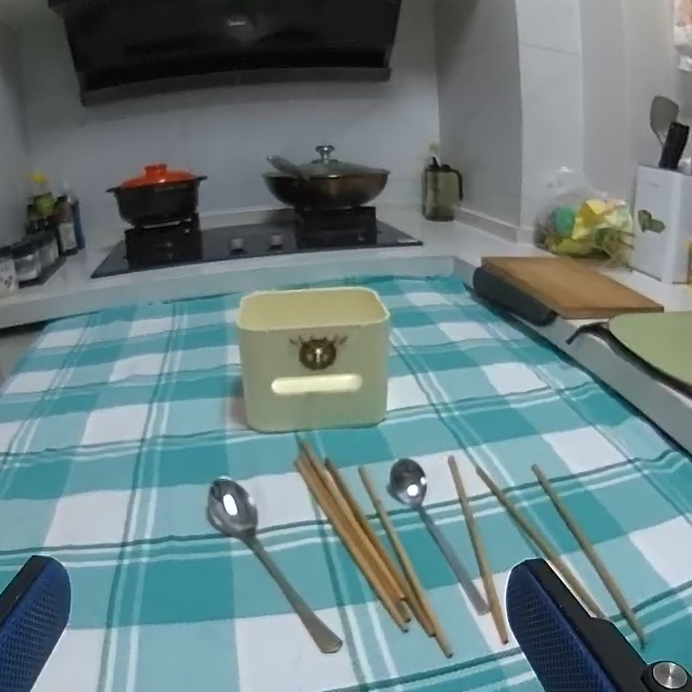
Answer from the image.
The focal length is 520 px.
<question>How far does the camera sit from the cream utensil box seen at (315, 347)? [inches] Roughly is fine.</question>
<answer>Maybe 21 in.</answer>
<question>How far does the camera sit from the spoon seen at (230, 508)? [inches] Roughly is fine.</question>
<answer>Maybe 18 in.</answer>
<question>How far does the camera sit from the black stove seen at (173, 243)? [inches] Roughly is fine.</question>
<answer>Maybe 47 in.</answer>
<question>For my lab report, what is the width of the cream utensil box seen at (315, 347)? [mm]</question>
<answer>Close to 154 mm.</answer>
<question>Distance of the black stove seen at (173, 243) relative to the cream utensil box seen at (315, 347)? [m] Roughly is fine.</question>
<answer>Best guess: 0.81 m.</answer>
